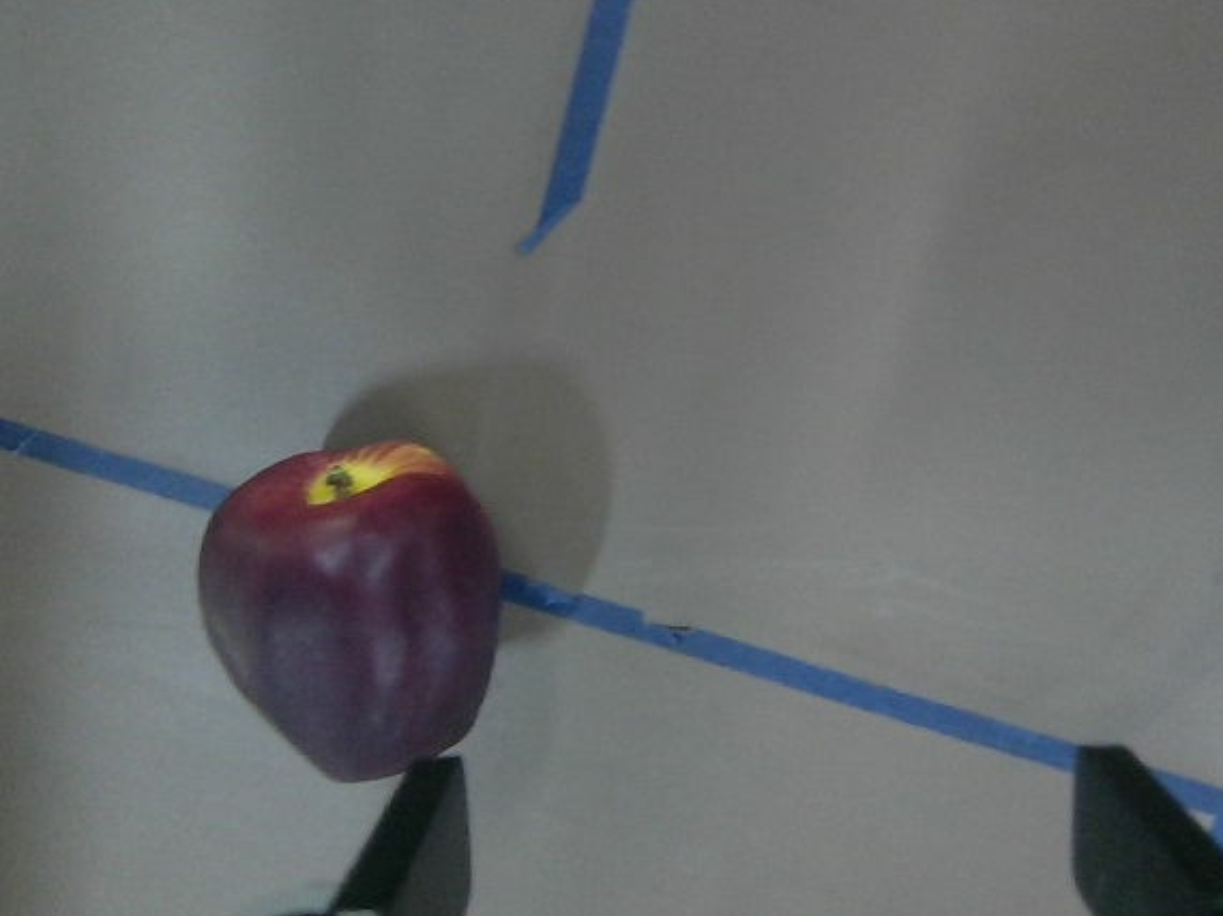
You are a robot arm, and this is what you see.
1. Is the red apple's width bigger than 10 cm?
no
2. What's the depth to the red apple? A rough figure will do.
about 24 cm
